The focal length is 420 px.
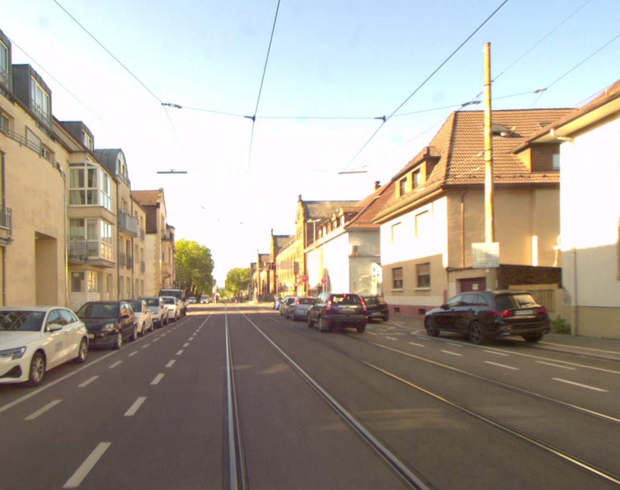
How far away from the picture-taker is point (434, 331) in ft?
54.3

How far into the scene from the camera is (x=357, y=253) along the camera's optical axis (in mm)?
40973

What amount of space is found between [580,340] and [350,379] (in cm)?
1012

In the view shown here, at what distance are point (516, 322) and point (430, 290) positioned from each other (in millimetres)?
11806

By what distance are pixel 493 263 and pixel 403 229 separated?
1004 centimetres

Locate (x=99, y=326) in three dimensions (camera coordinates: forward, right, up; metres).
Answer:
(11.19, -6.15, -2.34)

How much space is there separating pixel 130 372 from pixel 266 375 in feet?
9.85

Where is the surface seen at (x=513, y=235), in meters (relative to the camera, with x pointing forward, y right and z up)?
(24.32, 9.85, 0.26)

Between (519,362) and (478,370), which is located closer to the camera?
(478,370)

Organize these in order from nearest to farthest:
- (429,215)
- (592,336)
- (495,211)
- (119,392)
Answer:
(119,392) → (592,336) → (495,211) → (429,215)

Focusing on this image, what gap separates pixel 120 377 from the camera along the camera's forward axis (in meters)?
8.03

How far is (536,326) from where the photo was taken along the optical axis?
13351 millimetres

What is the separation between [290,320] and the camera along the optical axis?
2588 centimetres

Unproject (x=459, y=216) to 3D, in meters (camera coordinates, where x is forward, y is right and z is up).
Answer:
(23.90, 7.16, 1.29)

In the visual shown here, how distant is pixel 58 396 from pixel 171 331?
12.7m

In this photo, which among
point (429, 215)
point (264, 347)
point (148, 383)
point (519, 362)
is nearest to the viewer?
point (148, 383)

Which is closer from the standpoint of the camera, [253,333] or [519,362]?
[519,362]

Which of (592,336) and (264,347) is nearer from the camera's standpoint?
(264,347)

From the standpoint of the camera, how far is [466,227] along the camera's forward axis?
2380 cm

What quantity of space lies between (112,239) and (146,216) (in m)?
14.0

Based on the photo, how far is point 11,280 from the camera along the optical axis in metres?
12.7

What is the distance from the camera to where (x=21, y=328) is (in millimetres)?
8536

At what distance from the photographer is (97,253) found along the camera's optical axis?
21012 mm
